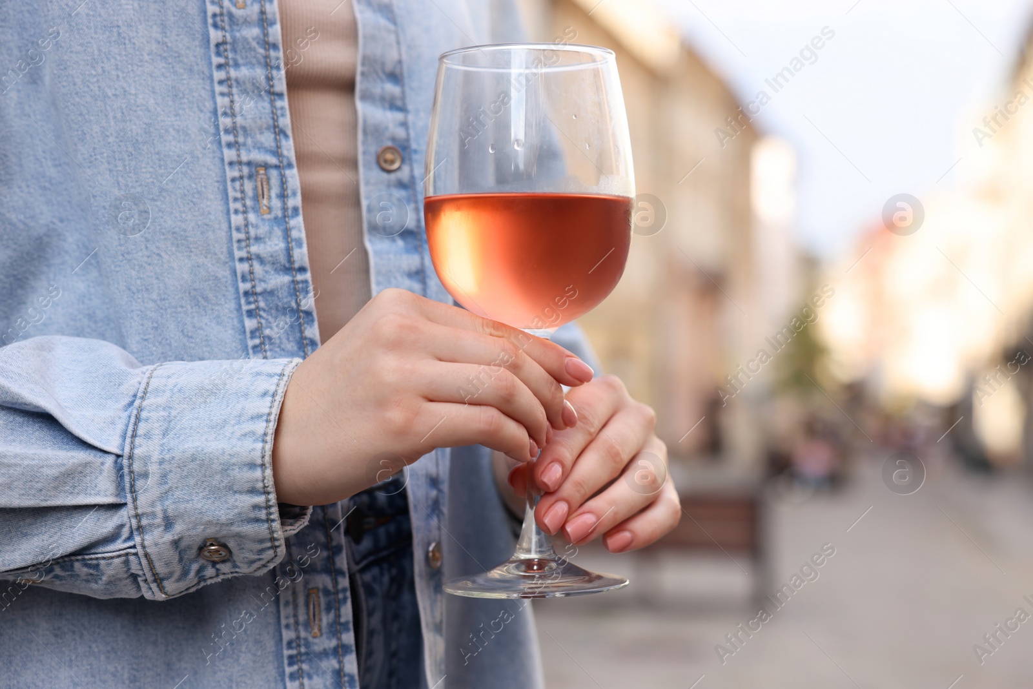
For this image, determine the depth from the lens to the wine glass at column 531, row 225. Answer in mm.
535 mm from the camera.
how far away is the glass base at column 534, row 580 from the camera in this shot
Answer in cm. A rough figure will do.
It's 55 cm away.
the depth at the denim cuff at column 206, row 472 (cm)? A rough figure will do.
Maybe 53 cm.
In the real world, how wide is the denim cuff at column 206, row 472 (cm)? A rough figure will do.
Maybe 7 cm.
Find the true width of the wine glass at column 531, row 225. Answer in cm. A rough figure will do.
That'd be about 8 cm.
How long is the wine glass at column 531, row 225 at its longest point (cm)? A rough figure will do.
Roughly 22 cm.
